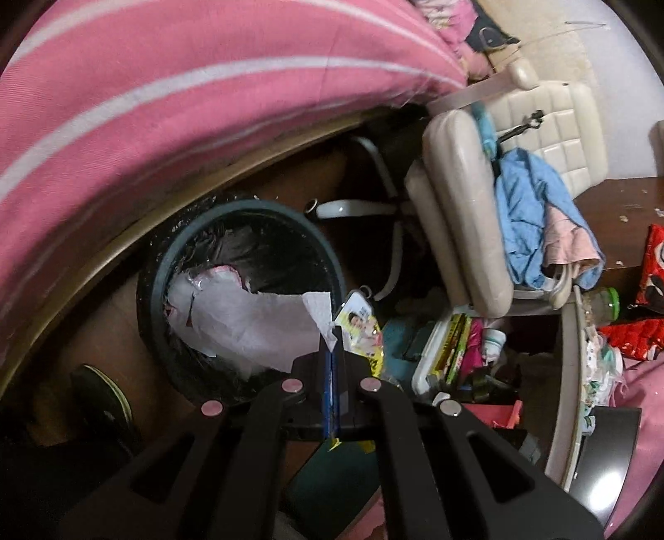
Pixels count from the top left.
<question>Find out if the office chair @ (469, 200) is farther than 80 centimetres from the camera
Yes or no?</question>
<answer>No.</answer>
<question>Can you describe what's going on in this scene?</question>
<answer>A gripper is held over a lined bin on the floor of a cluttered room, with some white material in the bin. A surface with a pink striped cover is beside it, and a cream padded chair with clothes on it stands near a crowded desk.</answer>
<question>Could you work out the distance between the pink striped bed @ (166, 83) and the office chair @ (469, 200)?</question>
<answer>Roughly 45.4 centimetres.</answer>
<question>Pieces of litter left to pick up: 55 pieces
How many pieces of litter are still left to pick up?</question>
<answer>There are 55 pieces of litter left to pick up.</answer>
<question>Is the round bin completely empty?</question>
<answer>No, there is crumpled white material inside it.</answer>
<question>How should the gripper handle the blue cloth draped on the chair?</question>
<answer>Pinch a loose fold of it and lift slowly so it doesn't snag on the chair.</answer>
